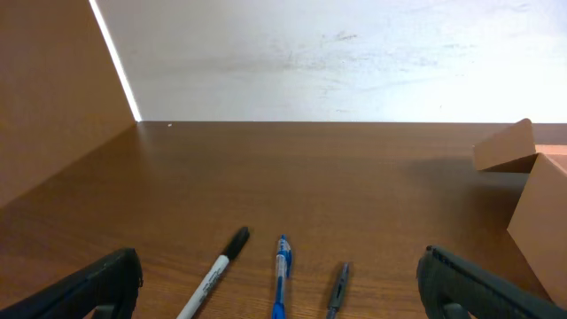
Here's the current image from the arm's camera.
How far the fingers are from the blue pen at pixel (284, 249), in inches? about 8.9 inches
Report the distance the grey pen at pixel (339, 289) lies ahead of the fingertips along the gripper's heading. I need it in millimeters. about 116 millimeters
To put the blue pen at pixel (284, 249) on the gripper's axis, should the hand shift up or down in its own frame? down
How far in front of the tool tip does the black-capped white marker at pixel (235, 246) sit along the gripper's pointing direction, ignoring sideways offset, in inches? about 6.9 inches
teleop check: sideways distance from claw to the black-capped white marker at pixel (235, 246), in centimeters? left 5.5 centimeters
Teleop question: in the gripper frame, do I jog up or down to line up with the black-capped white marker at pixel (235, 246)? down
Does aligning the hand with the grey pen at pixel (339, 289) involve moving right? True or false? true
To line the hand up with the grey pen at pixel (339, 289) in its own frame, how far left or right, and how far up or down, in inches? right 2.0 inches, down 6.0 inches
